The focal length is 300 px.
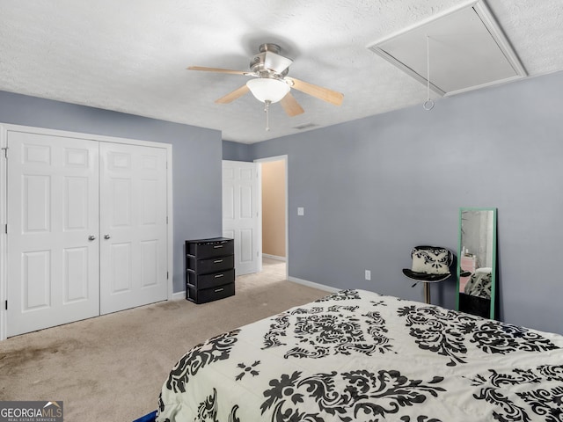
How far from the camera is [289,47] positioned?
7.02 feet

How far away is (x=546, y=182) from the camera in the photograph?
8.84 ft

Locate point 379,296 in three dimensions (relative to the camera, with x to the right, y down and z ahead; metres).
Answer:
(0.73, 0.64, 2.28)

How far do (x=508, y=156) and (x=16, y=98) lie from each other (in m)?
4.84

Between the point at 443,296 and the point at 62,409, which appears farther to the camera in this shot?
the point at 443,296

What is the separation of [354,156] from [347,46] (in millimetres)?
2108

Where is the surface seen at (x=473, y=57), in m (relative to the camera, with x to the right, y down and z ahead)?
(1.47, -1.17, 2.33)

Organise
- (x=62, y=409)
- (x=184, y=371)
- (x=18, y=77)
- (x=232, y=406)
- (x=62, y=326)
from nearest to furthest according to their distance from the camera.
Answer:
1. (x=232, y=406)
2. (x=184, y=371)
3. (x=62, y=409)
4. (x=18, y=77)
5. (x=62, y=326)

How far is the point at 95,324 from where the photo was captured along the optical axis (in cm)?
332

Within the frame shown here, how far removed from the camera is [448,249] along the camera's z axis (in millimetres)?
3322

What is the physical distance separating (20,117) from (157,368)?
9.24 ft

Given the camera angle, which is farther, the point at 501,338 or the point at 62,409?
the point at 62,409

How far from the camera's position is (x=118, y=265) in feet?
12.2

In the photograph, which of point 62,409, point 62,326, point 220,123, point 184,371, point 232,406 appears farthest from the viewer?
point 220,123

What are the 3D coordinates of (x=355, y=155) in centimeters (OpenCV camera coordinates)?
(101, -76, 413)

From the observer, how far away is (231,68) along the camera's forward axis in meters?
2.47

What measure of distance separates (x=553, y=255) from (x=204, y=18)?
3357 millimetres

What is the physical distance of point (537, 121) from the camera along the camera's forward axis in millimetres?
2725

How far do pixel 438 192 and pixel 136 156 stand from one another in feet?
11.9

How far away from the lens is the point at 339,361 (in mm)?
1343

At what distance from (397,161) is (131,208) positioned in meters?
3.34

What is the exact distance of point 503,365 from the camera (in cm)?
134

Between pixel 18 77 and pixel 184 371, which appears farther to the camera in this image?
pixel 18 77
